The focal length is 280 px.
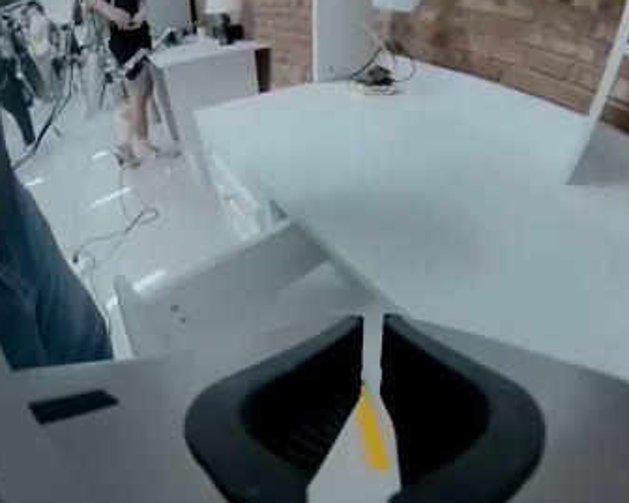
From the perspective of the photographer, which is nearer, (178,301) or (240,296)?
(178,301)

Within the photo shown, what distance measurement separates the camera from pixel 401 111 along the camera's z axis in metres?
0.591

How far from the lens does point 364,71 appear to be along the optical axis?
2.240ft

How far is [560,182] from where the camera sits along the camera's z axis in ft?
1.198

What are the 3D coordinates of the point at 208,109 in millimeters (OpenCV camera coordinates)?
(-280, -339, 646)

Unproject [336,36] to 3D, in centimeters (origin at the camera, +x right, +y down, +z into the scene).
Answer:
(3.7, -62.8, 67.4)

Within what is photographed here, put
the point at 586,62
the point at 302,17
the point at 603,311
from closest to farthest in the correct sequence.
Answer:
1. the point at 603,311
2. the point at 586,62
3. the point at 302,17

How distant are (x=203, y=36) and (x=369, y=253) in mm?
2238

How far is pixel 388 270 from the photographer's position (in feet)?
1.007

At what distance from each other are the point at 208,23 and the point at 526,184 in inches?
86.55

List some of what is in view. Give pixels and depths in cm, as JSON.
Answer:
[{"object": "screwdriver", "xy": [371, 427], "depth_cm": 32.6}]

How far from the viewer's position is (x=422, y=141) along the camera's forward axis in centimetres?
48.7

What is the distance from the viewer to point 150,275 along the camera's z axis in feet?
4.319

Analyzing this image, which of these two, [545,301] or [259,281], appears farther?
[259,281]

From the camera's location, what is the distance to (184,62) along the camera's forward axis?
1.248 m

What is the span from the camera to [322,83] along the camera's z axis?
75.8 cm

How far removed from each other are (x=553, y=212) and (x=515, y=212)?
67mm

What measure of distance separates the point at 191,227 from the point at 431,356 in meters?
1.583
